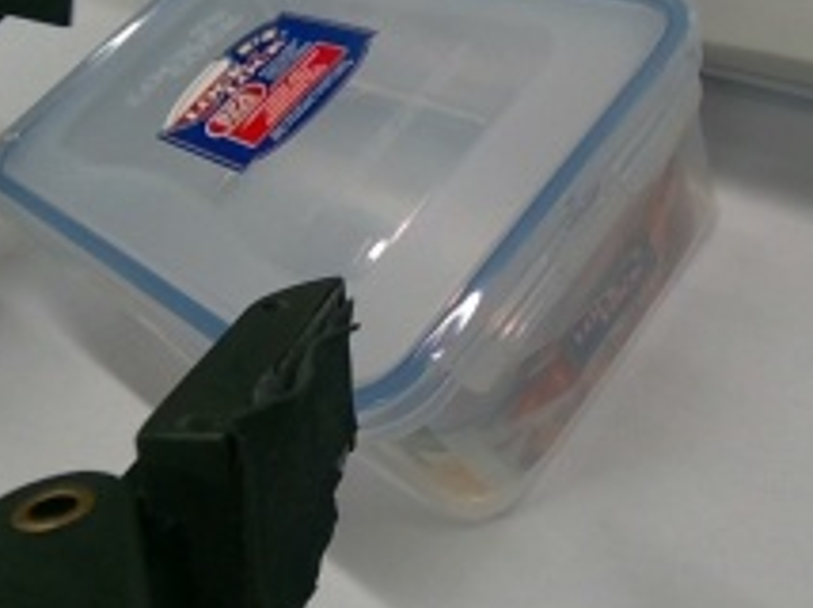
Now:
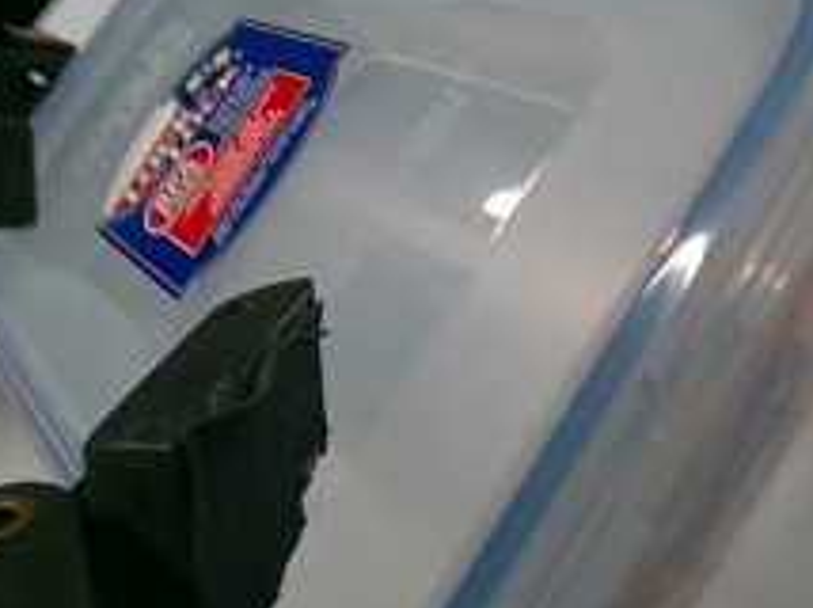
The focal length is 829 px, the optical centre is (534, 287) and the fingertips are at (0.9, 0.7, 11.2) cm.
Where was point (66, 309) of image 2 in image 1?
[124, 189]
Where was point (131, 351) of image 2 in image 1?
[194, 207]
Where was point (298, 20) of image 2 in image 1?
[331, 15]
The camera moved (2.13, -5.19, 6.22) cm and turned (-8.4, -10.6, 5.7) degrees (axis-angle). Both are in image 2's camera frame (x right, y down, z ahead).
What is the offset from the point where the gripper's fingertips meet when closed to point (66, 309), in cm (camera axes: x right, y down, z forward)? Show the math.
Match in image 1: (124, 189)
Lens distortion: small
Without the rotation = (124, 189) rotated by (8.4, 10.6, -5.7) degrees = (280, 107)
Disparity in x = 280 - 66 = 214 px
Pixels from centre = 280 - 534 = -254 px
Depth = (focal length · move right - pixels from centre · move ahead) / disparity = (829 · 2.13 - (-254) · 6.22) / 214 = (1765.77 - (-1579.88)) / 214 = 3345.65 / 214 = 15.6 cm
Right of the camera = (x - centre x) · depth / focal length = (66 - 534) · 15.6 / 829 = -8.8 cm
Down from the camera = (y - centre y) · depth / focal length = (309 - 287) · 15.6 / 829 = 0.4 cm
Offset = (right, down, depth) - fingertips = (-8.8, 0.4, 15.6) - (0.9, 0.7, 11.2) = (-9.7, -0.3, 4.4) cm
Between the fingers? no
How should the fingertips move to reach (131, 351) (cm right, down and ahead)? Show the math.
Match in image 1: (194, 207)
Lens distortion: small
Without the rotation = (194, 207) rotated by (8.4, 10.6, -5.7) degrees = (345, 116)
Disparity in y = 116 - 351 = -235 px
Pixels from centre = 116 - 287 = -171 px
Depth = (focal length · move down - pixels from centre · move ahead) / disparity = (829 · (-5.19) - (-171) · 6.22) / (-235) = (-4302.51 - (-1063.62)) / (-235) = -3238.89 / (-235) = 13.8 cm
Right of the camera = (x - centre x) · depth / focal length = (131 - 534) · 13.8 / 829 = -6.7 cm
Down from the camera = (y - centre y) · depth / focal length = (351 - 287) · 13.8 / 829 = 1.1 cm
Offset = (right, down, depth) - fingertips = (-6.7, 1.1, 13.8) - (0.9, 0.7, 11.2) = (-7.6, 0.4, 2.6) cm
Between the fingers? no
